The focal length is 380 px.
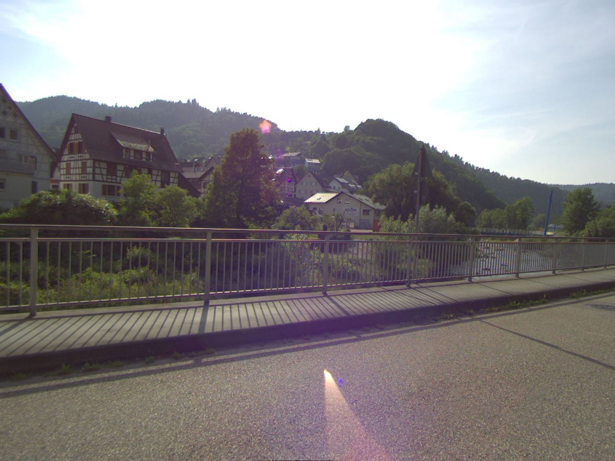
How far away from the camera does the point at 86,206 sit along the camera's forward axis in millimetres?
31679

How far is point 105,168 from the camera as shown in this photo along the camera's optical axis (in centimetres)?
4884

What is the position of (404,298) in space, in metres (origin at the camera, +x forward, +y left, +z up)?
(7.30, -1.86, -1.25)

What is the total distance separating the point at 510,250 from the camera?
37.2 feet

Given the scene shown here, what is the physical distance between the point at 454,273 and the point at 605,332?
398 cm

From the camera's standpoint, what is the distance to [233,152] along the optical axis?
131 ft

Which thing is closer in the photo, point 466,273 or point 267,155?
point 466,273

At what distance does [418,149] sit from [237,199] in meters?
32.6

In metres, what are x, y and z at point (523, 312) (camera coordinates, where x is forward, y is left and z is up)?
(7.59, -4.29, -1.56)

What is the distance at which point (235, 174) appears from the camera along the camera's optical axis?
3986cm

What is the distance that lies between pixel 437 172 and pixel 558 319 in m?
71.7

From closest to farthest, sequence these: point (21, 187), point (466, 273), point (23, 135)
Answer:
1. point (466, 273)
2. point (21, 187)
3. point (23, 135)

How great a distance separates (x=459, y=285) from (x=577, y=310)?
7.53 ft

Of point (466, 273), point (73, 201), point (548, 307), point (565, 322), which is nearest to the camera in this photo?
point (565, 322)

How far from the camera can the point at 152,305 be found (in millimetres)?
23575

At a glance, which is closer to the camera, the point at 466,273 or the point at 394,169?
the point at 466,273

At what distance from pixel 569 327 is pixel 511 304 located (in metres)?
1.87

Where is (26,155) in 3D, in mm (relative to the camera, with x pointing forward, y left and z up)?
(40659, 30537, 7885)

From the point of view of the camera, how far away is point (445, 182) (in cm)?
7411

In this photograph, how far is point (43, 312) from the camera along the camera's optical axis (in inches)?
853

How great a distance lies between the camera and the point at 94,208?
32197mm

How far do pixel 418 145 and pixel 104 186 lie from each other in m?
49.4

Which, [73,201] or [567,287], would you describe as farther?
[73,201]
